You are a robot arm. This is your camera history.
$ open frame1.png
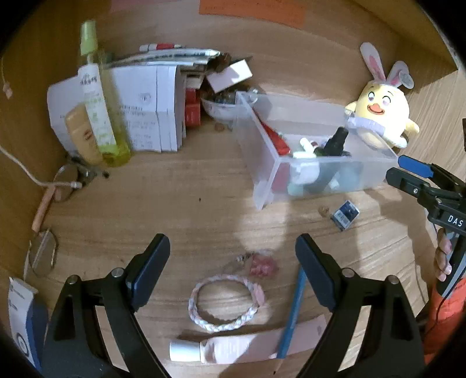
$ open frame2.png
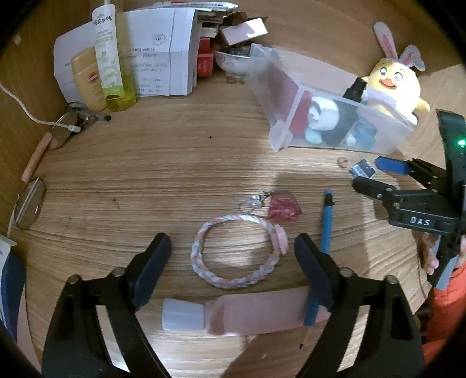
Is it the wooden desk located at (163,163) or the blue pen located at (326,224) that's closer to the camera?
the blue pen
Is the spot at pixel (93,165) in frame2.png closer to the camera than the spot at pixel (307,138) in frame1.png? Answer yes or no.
yes
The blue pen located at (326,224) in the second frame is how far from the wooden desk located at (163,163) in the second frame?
15.5 cm
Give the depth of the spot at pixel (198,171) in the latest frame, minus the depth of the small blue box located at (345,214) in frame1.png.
-4.7 cm
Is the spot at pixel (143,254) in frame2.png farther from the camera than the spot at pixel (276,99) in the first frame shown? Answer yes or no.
no
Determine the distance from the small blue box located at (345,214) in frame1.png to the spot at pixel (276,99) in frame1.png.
20.7 cm
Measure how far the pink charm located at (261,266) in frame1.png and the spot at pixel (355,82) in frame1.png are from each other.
49.9 cm
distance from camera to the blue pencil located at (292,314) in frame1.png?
11.9 cm
